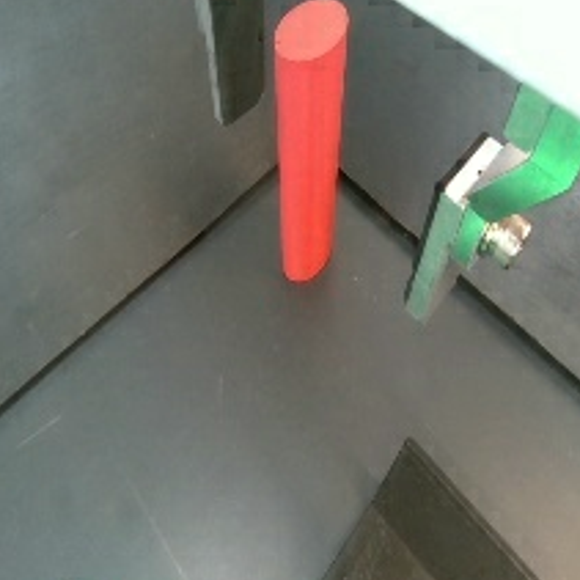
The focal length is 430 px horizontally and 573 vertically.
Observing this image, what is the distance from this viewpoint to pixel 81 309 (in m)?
0.317

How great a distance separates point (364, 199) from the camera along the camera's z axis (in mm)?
384

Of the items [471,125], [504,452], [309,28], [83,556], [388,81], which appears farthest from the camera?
[388,81]

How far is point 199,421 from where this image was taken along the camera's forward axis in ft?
0.978

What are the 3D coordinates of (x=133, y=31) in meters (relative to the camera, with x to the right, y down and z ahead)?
(-0.119, -0.148, 0.323)

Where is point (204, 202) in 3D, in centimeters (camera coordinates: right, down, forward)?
(-7.1, -5.5, 36.0)

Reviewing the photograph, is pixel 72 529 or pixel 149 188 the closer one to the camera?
pixel 72 529

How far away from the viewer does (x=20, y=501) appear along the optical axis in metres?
0.277

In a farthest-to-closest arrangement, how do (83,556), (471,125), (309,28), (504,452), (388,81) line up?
(388,81) > (471,125) > (504,452) > (83,556) > (309,28)

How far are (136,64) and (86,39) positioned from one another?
3.5cm

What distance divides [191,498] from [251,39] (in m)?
0.225

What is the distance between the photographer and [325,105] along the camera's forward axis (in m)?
0.245

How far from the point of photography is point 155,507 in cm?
27.4

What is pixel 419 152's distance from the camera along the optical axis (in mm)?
348

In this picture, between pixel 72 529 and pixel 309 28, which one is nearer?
pixel 309 28

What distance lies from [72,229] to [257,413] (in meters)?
0.166

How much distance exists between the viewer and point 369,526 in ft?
0.857

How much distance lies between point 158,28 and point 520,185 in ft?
1.035

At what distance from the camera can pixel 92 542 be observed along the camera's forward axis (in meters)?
0.266

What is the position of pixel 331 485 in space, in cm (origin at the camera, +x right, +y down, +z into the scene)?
(2.7, 9.4, 27.9)

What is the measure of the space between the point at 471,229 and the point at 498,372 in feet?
0.786

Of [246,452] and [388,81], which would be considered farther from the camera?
[388,81]

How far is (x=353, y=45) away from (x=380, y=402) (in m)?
0.236
